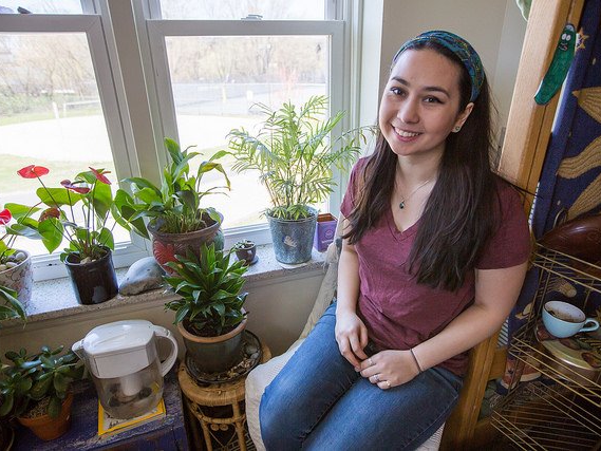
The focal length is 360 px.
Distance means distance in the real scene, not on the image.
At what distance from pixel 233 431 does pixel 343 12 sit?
1.67m

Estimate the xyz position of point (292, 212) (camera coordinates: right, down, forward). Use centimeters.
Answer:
(-3, -5, 132)

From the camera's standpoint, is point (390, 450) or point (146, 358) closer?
point (390, 450)

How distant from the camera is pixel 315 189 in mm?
1299

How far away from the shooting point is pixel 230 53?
4.29ft

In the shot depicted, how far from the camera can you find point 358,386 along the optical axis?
969 mm

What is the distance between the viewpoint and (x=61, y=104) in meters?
1.22

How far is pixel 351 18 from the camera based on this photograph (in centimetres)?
137

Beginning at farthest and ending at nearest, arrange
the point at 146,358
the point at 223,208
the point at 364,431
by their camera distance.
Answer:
the point at 223,208, the point at 146,358, the point at 364,431

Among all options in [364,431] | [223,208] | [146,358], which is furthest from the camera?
[223,208]

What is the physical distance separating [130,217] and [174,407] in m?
0.62

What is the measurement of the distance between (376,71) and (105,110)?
3.15 ft

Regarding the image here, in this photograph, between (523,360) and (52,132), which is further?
(52,132)

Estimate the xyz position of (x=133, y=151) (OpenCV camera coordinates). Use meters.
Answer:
(-0.61, -0.27, 1.31)

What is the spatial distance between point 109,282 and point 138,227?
217 mm

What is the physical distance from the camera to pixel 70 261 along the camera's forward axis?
1173 mm

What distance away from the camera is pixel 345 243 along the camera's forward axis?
121 centimetres

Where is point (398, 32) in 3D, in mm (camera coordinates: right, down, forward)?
(336, -662, 1236)

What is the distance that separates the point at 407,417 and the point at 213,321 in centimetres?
63

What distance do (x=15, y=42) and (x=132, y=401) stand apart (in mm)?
1178

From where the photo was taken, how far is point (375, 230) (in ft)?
3.41

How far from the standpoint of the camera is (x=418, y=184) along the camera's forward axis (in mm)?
1002
